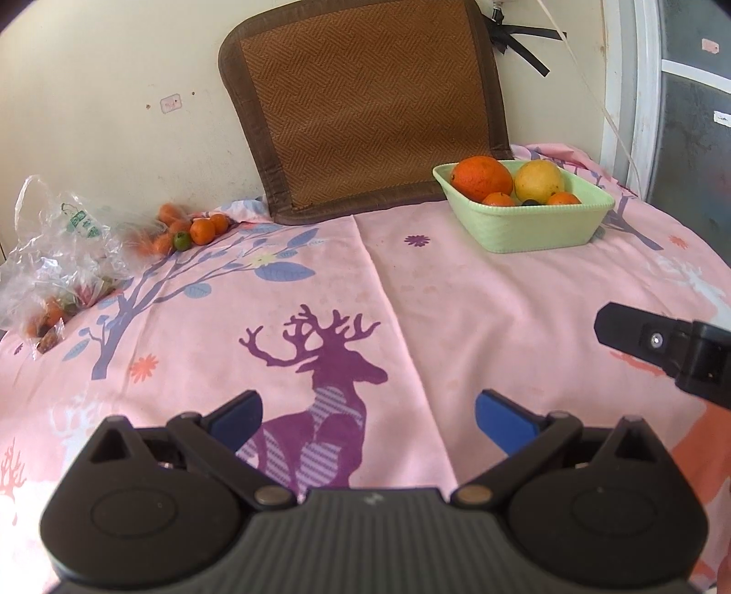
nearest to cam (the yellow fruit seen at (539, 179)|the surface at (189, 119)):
the yellow fruit seen at (539, 179)
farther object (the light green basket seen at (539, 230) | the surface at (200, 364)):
the light green basket seen at (539, 230)
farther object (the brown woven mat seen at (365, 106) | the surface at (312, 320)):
the brown woven mat seen at (365, 106)
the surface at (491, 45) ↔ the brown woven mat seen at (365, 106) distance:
23.0 cm
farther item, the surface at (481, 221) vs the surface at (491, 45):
the surface at (491, 45)
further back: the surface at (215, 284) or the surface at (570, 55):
the surface at (570, 55)
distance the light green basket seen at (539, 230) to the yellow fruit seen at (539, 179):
9.2 cm
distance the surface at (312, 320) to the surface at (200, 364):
9.6 cm
